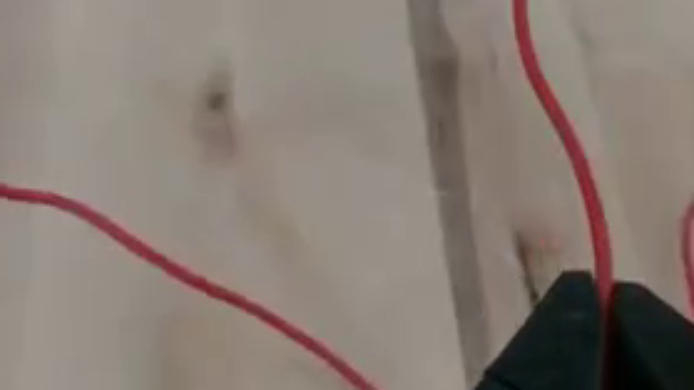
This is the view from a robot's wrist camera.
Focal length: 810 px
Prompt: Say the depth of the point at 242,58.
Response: approx. 21.9 centimeters

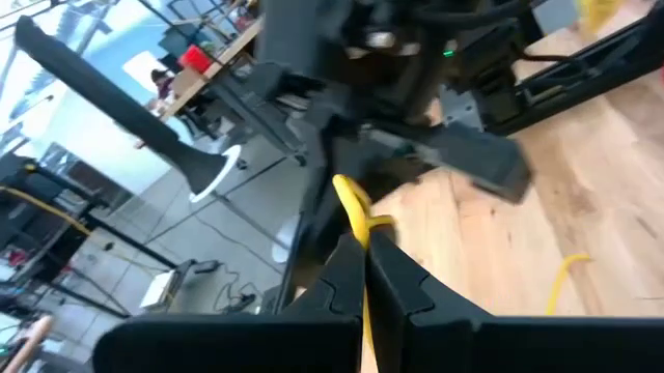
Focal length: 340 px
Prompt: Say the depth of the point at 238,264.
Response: approx. 239.5 centimeters

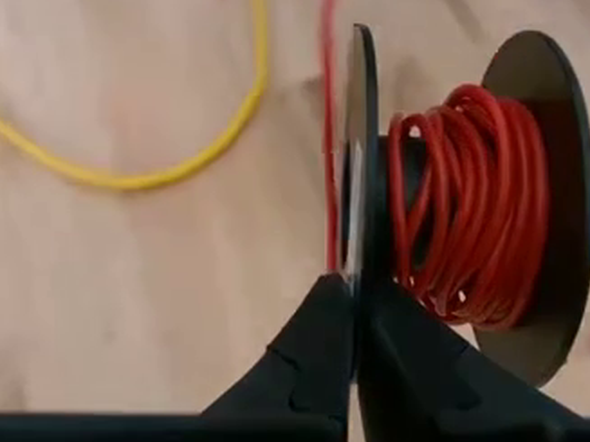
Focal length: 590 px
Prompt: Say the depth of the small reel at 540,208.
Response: approx. 10.5 centimeters

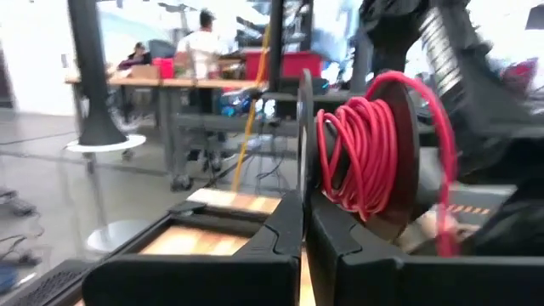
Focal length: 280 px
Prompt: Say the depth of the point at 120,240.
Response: approx. 168.6 centimeters

